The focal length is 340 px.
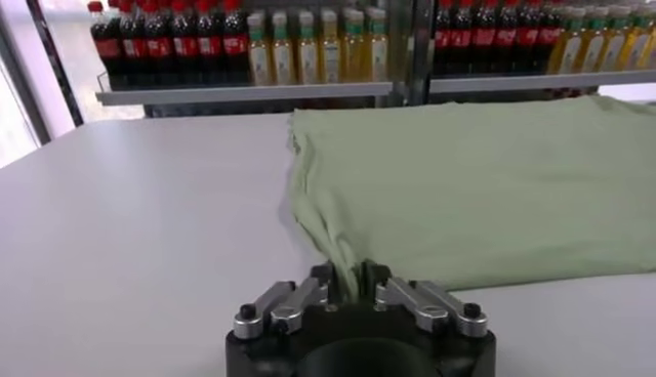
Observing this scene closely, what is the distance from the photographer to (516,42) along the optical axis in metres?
1.01

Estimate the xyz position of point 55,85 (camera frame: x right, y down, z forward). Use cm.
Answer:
(-131.8, -50.7, 159.4)

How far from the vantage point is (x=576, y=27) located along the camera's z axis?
3.348 feet

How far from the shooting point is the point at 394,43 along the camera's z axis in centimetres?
100.1

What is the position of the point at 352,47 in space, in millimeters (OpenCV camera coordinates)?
(63, -430, 1003)

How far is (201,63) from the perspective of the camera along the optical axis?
963 millimetres

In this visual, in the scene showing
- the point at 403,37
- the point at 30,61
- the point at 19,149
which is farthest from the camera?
the point at 19,149

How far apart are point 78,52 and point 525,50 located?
1782 mm

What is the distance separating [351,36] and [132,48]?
0.61m

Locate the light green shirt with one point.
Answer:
[482,195]

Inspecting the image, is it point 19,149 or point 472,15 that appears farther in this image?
point 19,149

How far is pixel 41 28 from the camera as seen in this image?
0.83m

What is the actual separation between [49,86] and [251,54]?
1.28m

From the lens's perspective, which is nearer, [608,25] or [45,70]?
[608,25]

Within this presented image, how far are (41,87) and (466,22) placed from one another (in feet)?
6.13

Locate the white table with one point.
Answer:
(133,225)

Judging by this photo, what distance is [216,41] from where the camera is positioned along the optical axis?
3.058ft

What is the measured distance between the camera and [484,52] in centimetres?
101.8

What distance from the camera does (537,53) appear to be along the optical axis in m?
1.05
